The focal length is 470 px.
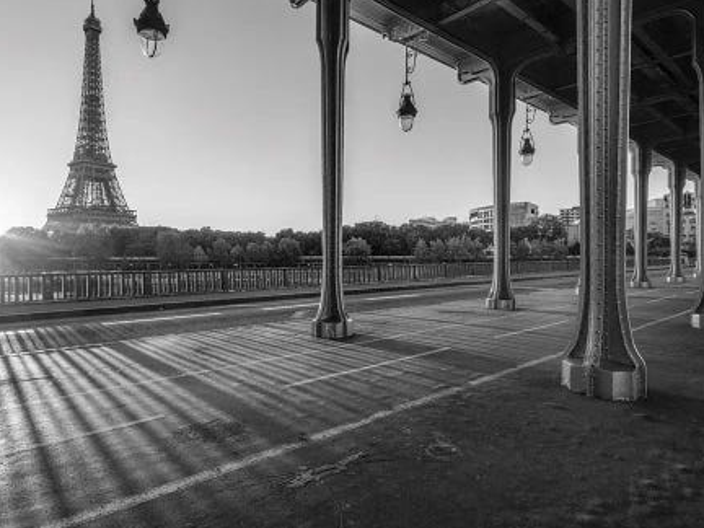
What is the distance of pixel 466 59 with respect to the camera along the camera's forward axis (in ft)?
45.0

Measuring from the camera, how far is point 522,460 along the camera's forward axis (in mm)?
3555

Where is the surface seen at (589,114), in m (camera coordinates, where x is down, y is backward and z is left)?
(-1.72, -5.40, -2.69)

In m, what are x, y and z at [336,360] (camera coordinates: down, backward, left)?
(1.35, -6.82, 0.24)

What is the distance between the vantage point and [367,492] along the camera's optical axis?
3.04 meters

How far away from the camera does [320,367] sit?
21.0 ft

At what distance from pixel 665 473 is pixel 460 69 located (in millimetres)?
12840

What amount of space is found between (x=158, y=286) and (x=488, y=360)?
12945 millimetres

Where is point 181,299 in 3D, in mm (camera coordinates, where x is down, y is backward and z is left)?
(1065, -14888, 5453)

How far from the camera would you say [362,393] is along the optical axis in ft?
17.1

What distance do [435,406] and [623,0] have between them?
4854mm

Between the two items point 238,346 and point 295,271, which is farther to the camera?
point 295,271

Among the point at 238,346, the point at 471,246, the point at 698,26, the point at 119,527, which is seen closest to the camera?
the point at 119,527

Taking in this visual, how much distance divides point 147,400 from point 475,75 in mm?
12581

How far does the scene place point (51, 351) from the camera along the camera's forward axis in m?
7.36

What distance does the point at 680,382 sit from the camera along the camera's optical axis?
5855 mm

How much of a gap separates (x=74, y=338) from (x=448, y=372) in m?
6.70

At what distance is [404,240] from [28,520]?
221 ft

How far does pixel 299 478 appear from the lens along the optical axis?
322 cm

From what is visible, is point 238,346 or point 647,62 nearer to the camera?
point 238,346

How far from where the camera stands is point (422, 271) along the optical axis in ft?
86.9

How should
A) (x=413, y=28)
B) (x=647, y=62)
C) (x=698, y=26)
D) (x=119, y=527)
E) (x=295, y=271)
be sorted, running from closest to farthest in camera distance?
(x=119, y=527) < (x=698, y=26) < (x=413, y=28) < (x=647, y=62) < (x=295, y=271)

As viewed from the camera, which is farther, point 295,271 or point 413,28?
point 295,271
